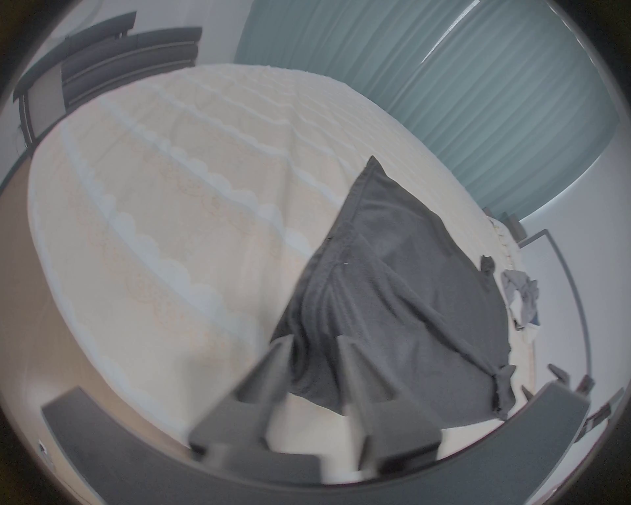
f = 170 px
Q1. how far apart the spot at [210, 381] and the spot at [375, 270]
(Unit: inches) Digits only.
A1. 5.9

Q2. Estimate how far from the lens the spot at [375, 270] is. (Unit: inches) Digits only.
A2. 5.9

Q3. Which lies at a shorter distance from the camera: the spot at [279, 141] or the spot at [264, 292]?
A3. spot at [264, 292]

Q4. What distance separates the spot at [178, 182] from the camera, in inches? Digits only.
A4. 4.4

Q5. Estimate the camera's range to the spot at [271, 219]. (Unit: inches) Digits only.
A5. 5.2

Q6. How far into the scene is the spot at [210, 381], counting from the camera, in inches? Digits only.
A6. 2.9

